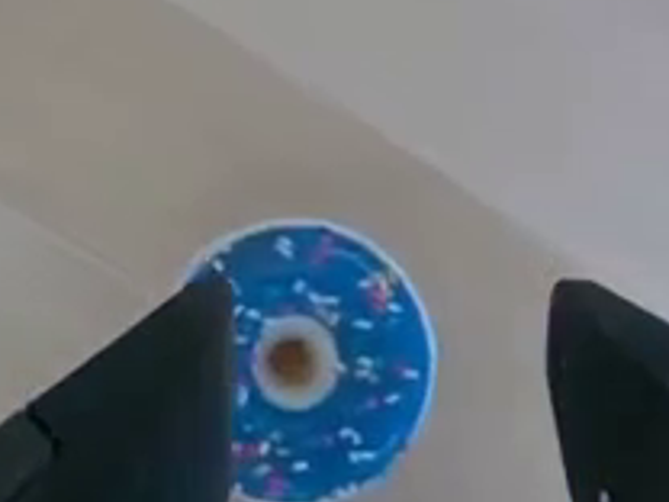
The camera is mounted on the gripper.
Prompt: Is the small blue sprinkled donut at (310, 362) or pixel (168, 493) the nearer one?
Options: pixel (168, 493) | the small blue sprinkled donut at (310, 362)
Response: pixel (168, 493)

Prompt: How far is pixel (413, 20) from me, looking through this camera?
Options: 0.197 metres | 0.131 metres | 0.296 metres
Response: 0.197 metres

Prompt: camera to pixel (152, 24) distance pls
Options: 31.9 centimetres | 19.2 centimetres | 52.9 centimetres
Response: 19.2 centimetres

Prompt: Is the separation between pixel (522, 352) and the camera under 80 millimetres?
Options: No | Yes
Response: No

